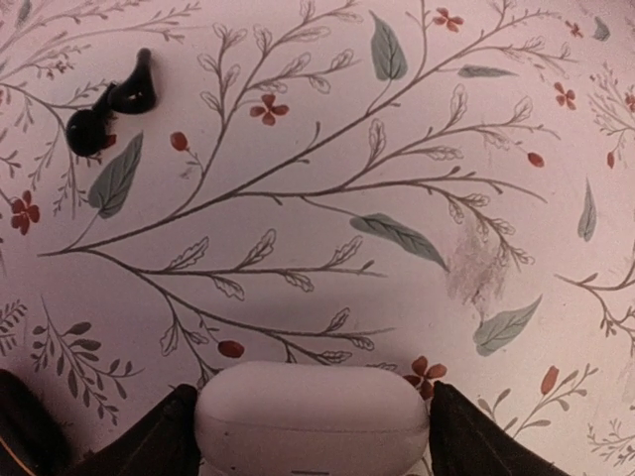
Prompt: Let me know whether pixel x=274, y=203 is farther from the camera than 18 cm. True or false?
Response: false

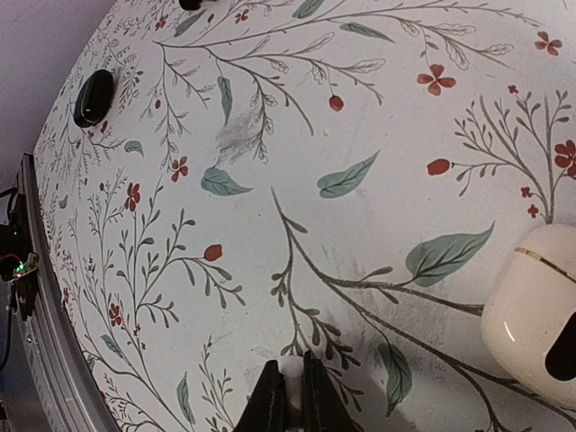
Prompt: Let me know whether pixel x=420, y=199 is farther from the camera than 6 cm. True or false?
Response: true

